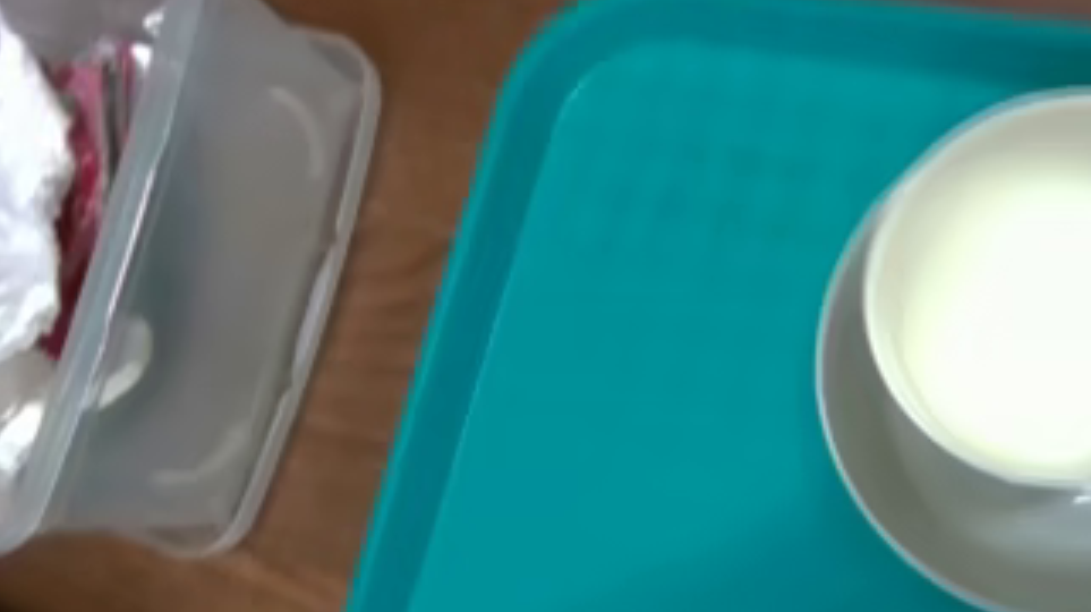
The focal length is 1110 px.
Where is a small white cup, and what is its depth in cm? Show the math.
Location: (1079, 256)
Edges: (1080, 90), (1080, 491)
Apparent span = 491 - 90 = 401 px
Physical span ≈ 7.8 cm
Depth = focal length × physical span / apparent span = 1110 × 7.8 / 401 = 21.6 cm
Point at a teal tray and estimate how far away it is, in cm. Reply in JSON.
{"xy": [633, 583], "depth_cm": 32.9}
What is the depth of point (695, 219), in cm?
33.6
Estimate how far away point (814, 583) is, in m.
0.309
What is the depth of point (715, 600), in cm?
31.9
